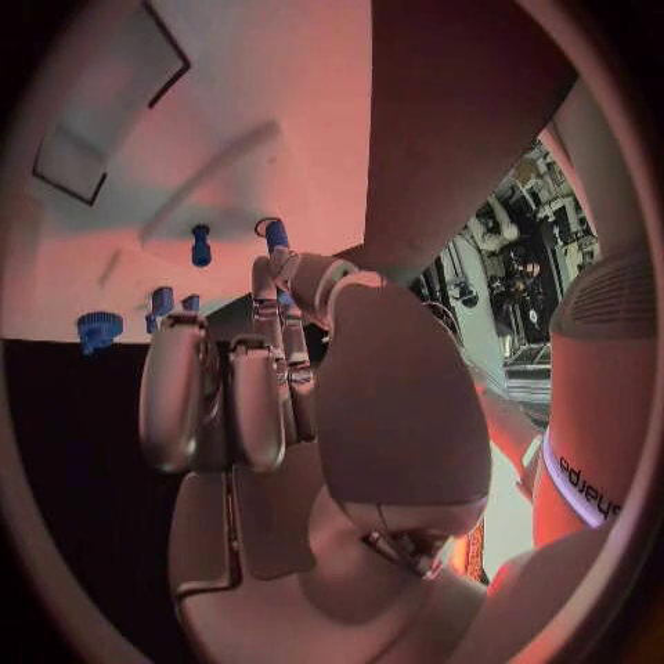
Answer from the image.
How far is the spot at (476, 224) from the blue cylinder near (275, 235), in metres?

roughly 2.465 metres

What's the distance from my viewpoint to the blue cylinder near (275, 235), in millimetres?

roughly 124 millimetres

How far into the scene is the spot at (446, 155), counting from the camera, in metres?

roughly 0.109 metres

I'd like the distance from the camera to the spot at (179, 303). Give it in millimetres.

roughly 171 millimetres

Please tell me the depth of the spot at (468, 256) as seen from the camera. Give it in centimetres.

roughly 194.6 centimetres

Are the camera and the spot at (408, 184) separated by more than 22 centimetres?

nope

